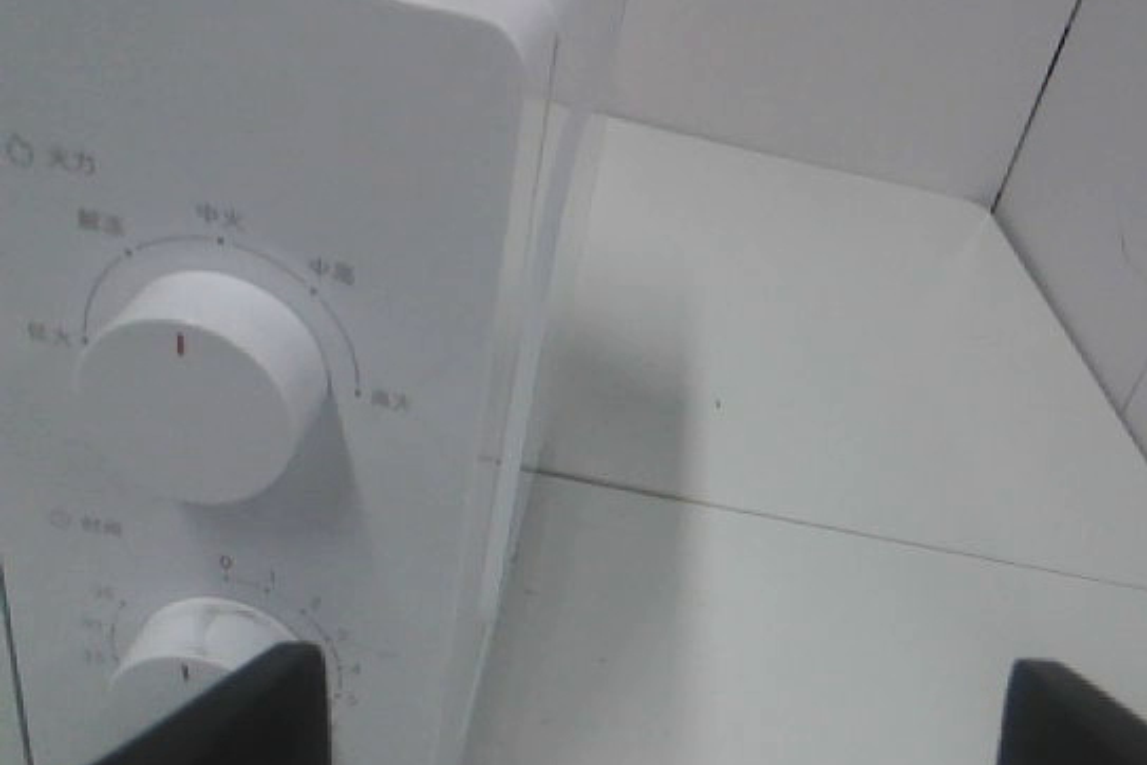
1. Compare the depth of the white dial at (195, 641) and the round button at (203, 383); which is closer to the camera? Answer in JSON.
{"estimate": "round button"}
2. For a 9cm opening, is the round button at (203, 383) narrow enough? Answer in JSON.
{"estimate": true}
